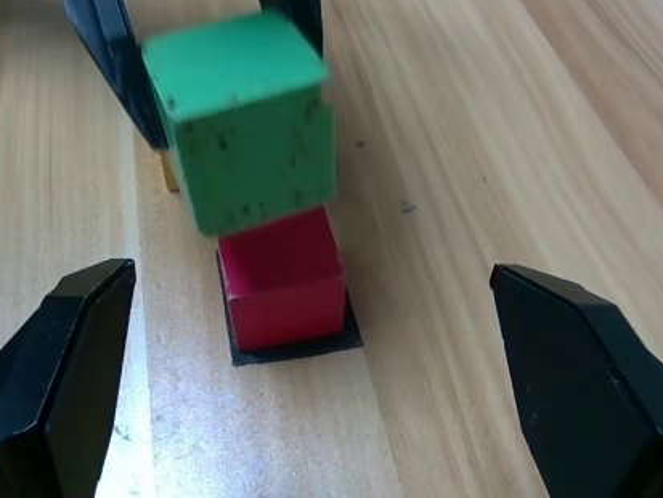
1. The point at column 545, row 44 nearer to the lens than the point at column 339, row 209?
No.
2. depth of the point at column 339, row 432
(Unit: cm) Use a full sentence.
From the lens, the point at column 339, row 432 is about 21.8 cm away.
3. Depth of the point at column 236, row 142 from the viewer, in cm? Use a full sentence.
Along the camera's viewing axis, the point at column 236, row 142 is 15.8 cm out.
4. Based on this photo, what's the distance between the point at column 339, row 209 and the point at column 231, row 468, in cm? Use a full sentence.
The vector from the point at column 339, row 209 to the point at column 231, row 468 has a length of 11.9 cm.
5. Estimate the distance between the camera and the point at column 496, row 418. (Unit: cm) Use a full sentence.
From where the picture was taken, the point at column 496, row 418 is about 22.3 cm away.
6. What depth does the camera see the point at column 231, row 468 at, in cm? Use a full sentence.
In camera coordinates, the point at column 231, row 468 has a depth of 20.9 cm.
